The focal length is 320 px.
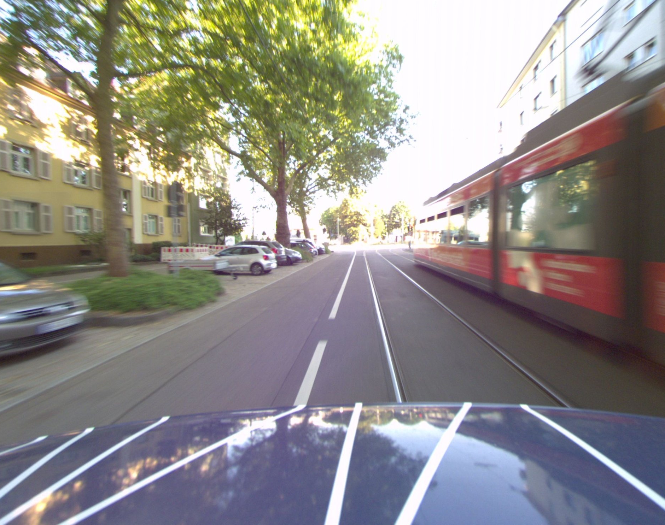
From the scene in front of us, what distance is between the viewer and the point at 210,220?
37.2 m

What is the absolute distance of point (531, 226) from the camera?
4.99 metres

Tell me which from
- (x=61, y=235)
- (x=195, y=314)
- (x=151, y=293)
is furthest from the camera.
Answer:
(x=61, y=235)

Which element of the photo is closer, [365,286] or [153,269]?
[365,286]

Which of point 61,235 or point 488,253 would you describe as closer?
point 488,253

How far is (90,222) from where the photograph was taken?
22.2 meters

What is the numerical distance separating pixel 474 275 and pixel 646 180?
5.01 meters

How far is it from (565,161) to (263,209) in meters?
35.0

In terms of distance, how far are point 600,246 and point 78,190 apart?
26.1 metres

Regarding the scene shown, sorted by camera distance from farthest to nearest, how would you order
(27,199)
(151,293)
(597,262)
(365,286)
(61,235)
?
(61,235) > (27,199) > (365,286) > (151,293) > (597,262)

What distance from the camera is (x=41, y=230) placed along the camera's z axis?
18933 mm

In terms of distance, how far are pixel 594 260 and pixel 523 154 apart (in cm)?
280

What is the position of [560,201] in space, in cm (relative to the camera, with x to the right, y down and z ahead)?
(321, -85, 420)

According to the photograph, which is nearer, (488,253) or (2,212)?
(488,253)

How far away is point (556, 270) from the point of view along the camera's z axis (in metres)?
4.32

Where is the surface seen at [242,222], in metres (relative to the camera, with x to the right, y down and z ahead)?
(-9.23, -4.26, 34.71)

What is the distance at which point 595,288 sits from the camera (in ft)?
11.7

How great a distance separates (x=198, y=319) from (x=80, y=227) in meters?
19.1

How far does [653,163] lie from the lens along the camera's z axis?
281 centimetres

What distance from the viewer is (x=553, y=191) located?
4.33m

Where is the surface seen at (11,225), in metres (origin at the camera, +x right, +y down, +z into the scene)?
(-15.84, -1.90, 17.44)

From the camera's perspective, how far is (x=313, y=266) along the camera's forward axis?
22009mm

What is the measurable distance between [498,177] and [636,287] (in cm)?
380
